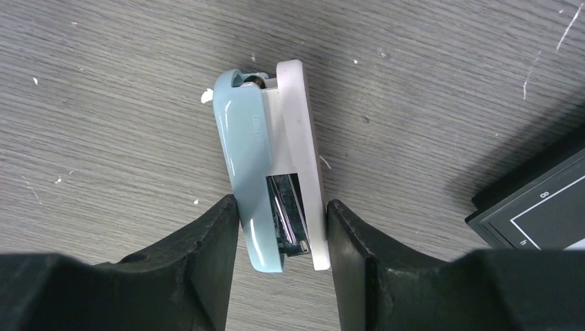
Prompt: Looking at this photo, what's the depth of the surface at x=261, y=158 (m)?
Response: ~0.122 m.

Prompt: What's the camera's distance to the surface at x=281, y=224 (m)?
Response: ~0.138 m.

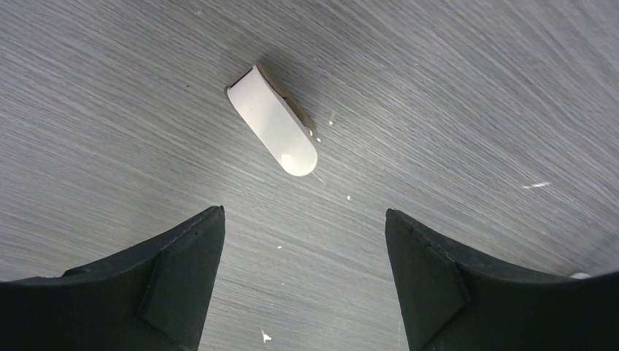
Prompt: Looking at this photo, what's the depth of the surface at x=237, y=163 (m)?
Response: ~0.224 m.

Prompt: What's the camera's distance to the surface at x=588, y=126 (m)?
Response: ~0.238 m.

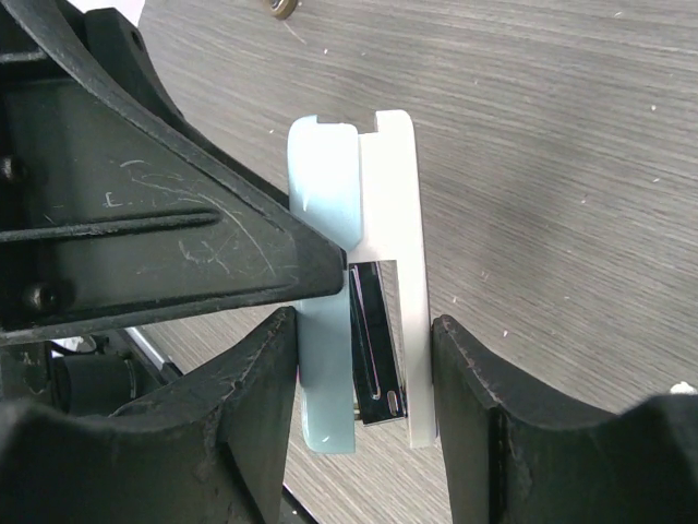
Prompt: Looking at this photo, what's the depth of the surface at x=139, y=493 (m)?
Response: ~0.054 m.

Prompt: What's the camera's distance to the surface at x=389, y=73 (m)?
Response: ~0.312 m.

